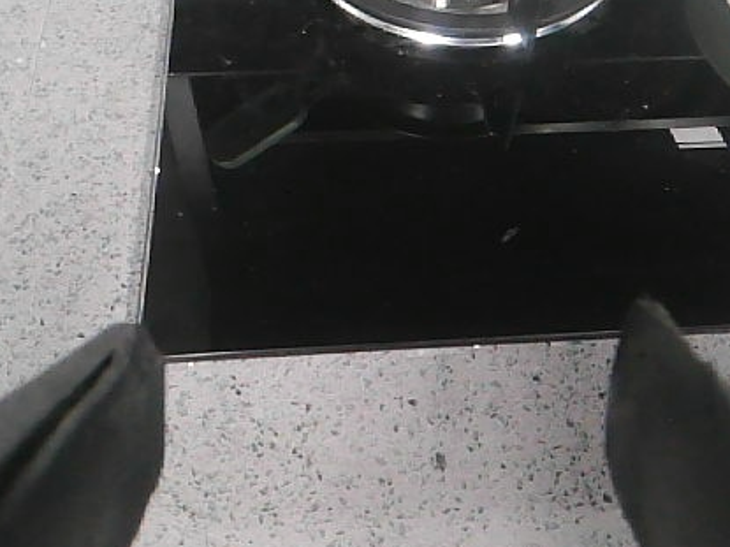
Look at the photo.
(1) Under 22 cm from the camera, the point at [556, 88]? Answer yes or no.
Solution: no
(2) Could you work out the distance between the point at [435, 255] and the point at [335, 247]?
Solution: roughly 4.1 cm
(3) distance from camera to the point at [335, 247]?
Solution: I'd estimate 35.1 cm.
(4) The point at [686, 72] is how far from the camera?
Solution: Roughly 39.8 cm from the viewpoint.
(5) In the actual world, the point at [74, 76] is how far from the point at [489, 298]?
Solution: It comes to 21.8 cm.
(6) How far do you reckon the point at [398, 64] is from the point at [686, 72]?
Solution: I get 13.8 cm.
